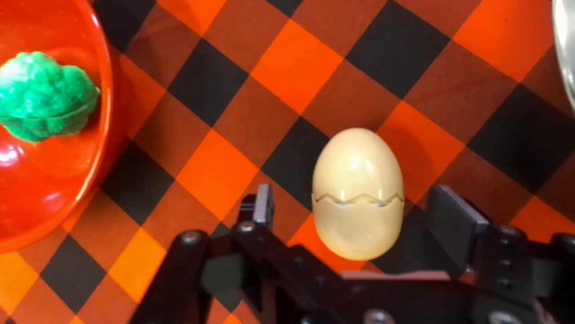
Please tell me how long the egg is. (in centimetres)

Looks like 6.5 cm.

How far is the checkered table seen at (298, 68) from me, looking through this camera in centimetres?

19.9 cm from the camera.

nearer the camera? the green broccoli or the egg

The egg is the nearer one.

